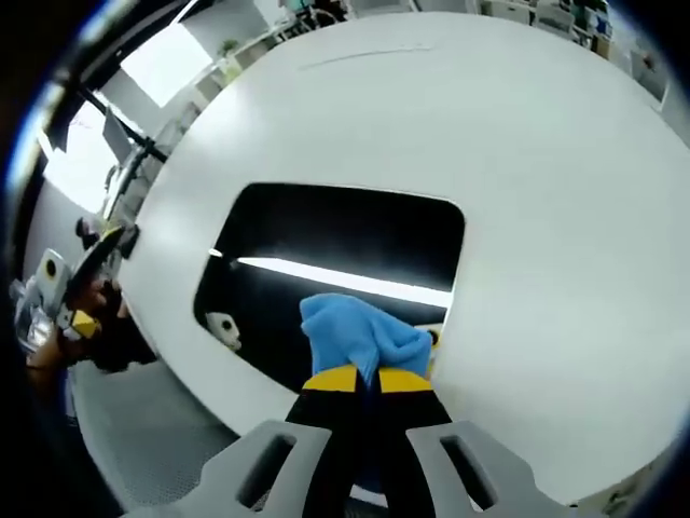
distance from camera to the blue cleaning cloth at column 356, row 335? A rough figure will do.
108 millimeters

Measure the straight-line distance from the blue cleaning cloth at column 356, row 335 to pixel column 480, row 141. A rough figure will do.
192 millimeters

Say the depth of pixel column 480, row 141. A rough figure will do.
163 millimeters

What's the camera's distance to pixel column 388, row 250? A rough figure will do.
149 millimeters

I want the one farther from the camera, pixel column 222, row 171 or pixel column 212, row 256.
pixel column 222, row 171

